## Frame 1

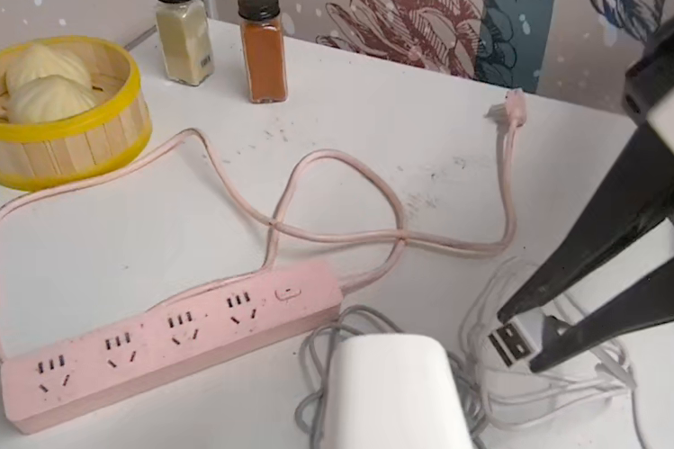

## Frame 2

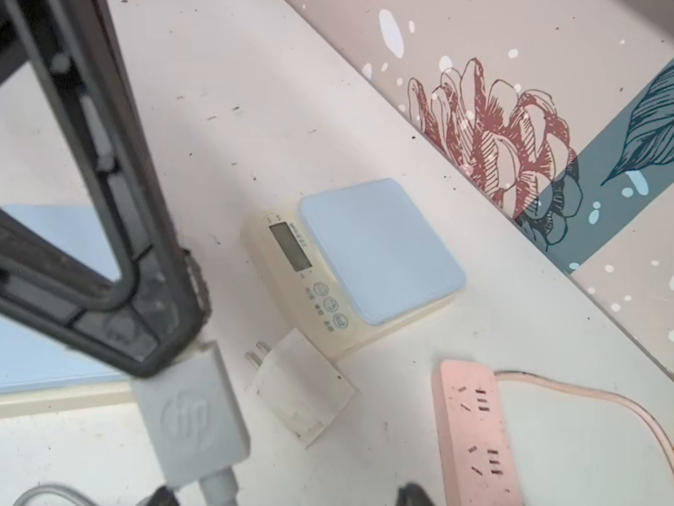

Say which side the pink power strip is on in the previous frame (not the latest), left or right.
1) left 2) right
1
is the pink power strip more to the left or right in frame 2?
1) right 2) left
1
